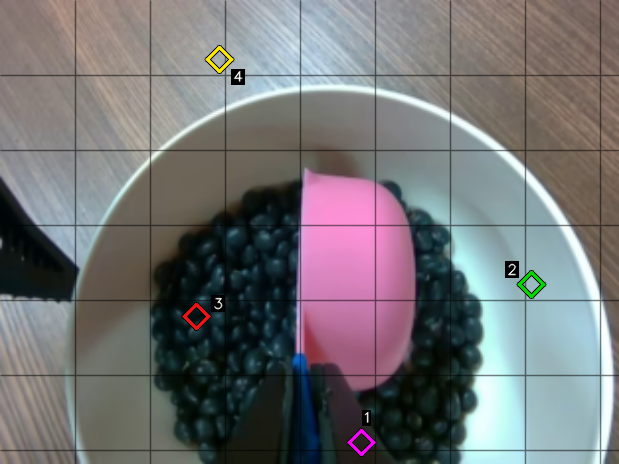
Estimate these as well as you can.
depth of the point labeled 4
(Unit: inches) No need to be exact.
11

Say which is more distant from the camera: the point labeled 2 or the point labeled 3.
point labeled 3

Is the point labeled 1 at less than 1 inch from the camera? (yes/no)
no

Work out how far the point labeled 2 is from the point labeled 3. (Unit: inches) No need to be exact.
5

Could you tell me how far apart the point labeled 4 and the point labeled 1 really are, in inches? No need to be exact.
10

